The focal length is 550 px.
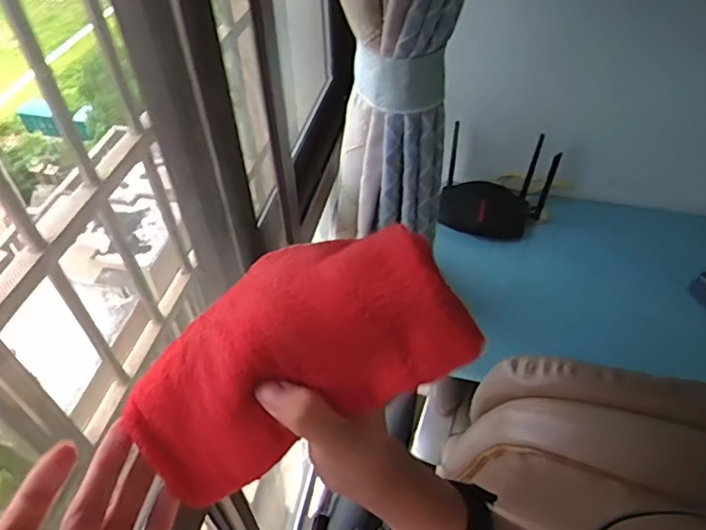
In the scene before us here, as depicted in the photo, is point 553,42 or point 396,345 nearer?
point 396,345

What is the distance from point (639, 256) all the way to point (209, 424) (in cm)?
113.0

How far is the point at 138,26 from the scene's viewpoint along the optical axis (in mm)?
424

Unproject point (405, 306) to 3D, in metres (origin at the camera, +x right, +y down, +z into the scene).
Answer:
(0.022, 0.018, 0.233)

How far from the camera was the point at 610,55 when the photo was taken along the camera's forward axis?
0.732m

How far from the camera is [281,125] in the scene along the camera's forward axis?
0.644 m

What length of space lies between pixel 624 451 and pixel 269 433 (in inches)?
16.53

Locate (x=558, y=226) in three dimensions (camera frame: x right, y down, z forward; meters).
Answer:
(0.435, -0.081, 1.163)

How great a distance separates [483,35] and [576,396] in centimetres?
64.0

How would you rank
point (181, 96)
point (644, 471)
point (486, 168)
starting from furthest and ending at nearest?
point (486, 168), point (644, 471), point (181, 96)

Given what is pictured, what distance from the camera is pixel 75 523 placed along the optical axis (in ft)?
0.857

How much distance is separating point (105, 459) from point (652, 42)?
681 mm

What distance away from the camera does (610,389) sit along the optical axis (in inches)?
22.45

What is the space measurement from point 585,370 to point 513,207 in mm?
613

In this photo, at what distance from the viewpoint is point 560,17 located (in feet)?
2.434

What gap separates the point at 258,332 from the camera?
256mm

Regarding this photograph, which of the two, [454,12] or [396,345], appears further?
[454,12]

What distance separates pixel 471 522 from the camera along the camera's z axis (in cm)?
33.7

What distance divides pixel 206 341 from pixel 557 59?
0.771m

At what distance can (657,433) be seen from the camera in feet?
1.781

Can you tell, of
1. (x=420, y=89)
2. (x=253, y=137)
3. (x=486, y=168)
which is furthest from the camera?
(x=486, y=168)

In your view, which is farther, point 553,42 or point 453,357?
point 553,42

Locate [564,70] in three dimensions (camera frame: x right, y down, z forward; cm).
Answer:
(32.9, -30.3, 85.3)
